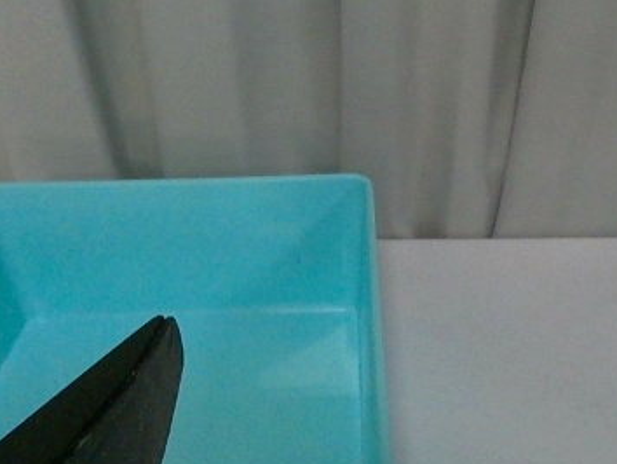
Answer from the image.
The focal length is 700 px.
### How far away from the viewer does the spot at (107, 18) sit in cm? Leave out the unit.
44.9

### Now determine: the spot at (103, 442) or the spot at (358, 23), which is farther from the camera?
spot at (358, 23)

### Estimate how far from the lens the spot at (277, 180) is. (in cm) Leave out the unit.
42.6

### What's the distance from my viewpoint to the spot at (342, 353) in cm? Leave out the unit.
44.4

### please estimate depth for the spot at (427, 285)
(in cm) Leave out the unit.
49.8

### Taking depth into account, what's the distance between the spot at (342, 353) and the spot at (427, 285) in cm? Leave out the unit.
9.1

